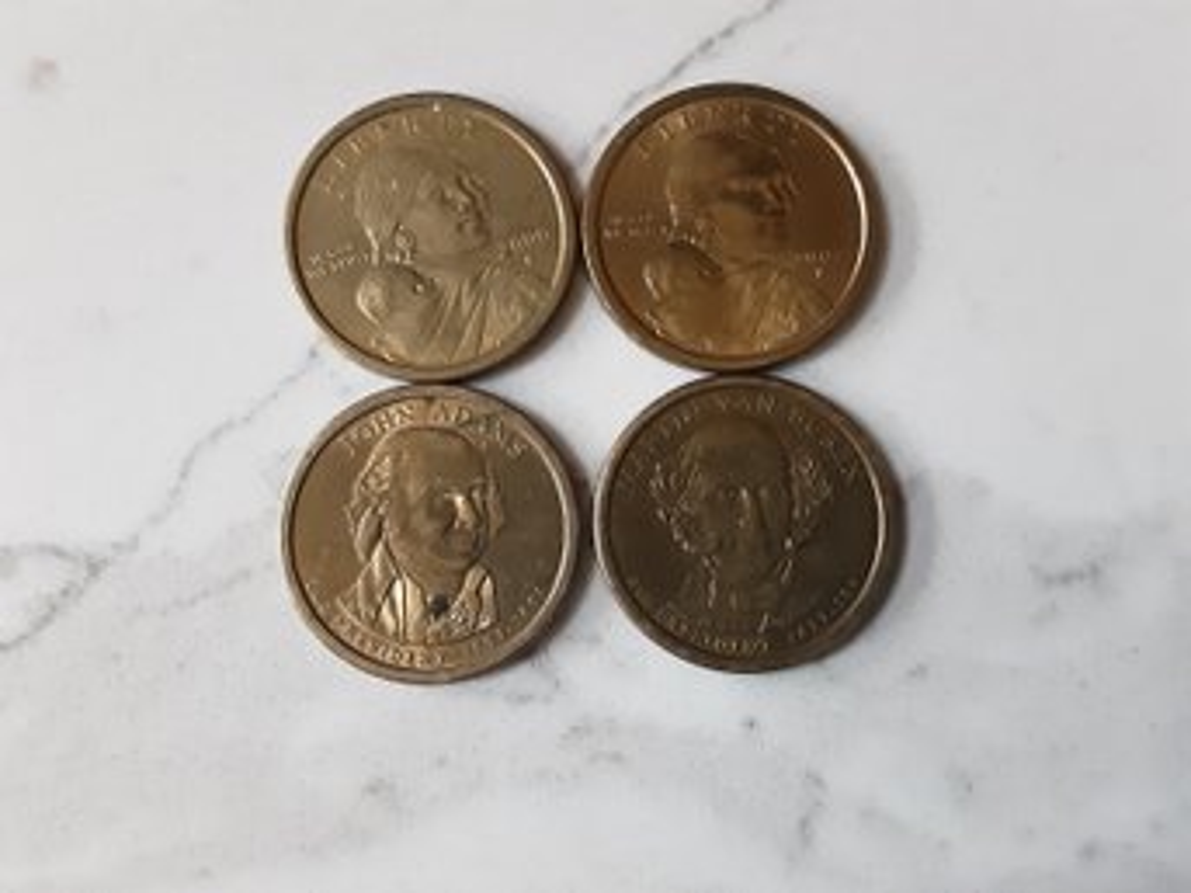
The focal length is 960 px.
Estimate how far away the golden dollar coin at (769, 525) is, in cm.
8.5
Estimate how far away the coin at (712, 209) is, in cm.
8.7
